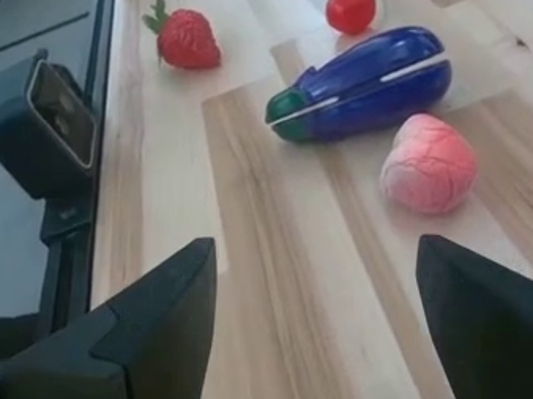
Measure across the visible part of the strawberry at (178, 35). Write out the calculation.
Actual size ≈ 3.0 cm
Edges: (157, 46), (207, 22)
Size in the image = √((207 - 157)² + (46 - 22)²) = 55 px
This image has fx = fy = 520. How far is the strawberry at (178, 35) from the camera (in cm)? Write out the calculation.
Depth = focal length · actual size / size in the image = 520 · 3.0 / 55 = 28.4 cm
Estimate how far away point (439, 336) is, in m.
0.095
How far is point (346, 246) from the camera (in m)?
0.171
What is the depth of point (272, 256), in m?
0.178
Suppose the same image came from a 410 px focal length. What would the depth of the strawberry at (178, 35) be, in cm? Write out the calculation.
Depth = focal length · actual size / size in the image = 410 · 3.0 / 55 = 22.4 cm
